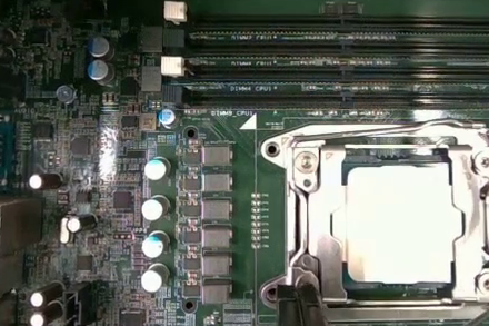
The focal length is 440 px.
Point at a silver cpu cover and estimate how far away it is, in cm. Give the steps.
Pixel: (393, 204)
Endpoints: (389, 125), (394, 319)
Apparent size = √((394 − 389)² + (319 − 125)²) = 194 px
Real size ≈ 7.5 cm
Depth = focal length × real size / apparent size = 440 × 7.5 / 194 = 17.0 cm
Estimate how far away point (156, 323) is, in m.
0.17
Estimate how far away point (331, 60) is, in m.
0.17
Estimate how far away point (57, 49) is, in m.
0.17
